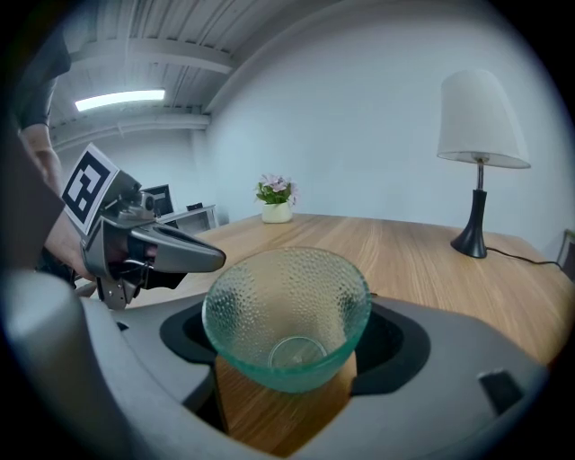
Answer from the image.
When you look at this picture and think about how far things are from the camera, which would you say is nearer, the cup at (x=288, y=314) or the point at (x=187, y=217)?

the cup at (x=288, y=314)

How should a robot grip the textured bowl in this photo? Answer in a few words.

Gently and level, without squeezing hard

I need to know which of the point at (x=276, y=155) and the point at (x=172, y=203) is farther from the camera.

the point at (x=172, y=203)

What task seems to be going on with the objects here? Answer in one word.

Grasping

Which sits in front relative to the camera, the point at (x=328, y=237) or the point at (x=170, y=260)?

the point at (x=170, y=260)

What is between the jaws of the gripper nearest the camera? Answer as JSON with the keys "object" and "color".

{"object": "bowl", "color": "pale green"}

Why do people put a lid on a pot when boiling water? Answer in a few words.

To heat it faster

